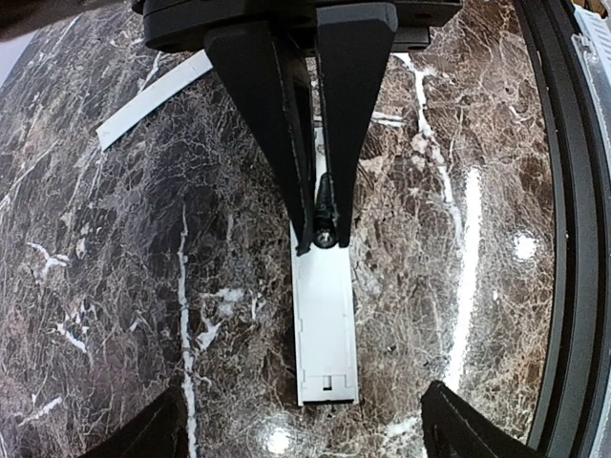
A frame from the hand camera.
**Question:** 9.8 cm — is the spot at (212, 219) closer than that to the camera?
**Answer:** Nope

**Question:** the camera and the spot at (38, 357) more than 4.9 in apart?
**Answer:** Yep

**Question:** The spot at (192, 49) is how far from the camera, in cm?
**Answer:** Approximately 9.1 cm

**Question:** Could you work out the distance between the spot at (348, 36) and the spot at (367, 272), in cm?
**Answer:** Approximately 13.2 cm

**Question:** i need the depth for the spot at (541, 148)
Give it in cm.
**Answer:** Approximately 17.8 cm

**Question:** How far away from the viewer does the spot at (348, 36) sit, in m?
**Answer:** Approximately 0.071 m

